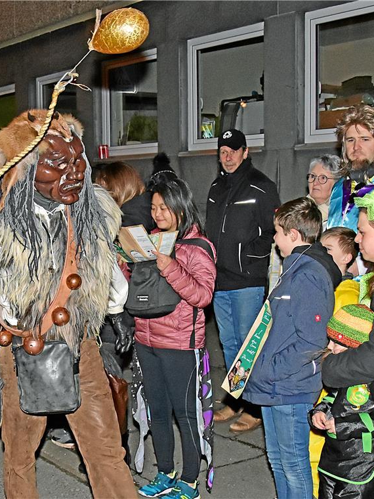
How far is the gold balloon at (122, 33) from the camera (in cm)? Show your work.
Endpoints: (94, 31), (149, 31)
Actual span ≈ 26.6 cm
Span in the image = 149 − 94 = 55 px
Focal length ≈ 680 px
Depth = focal length × actual span ÷ span in the image = 680 × 26.6 ÷ 55 = 328.9 cm
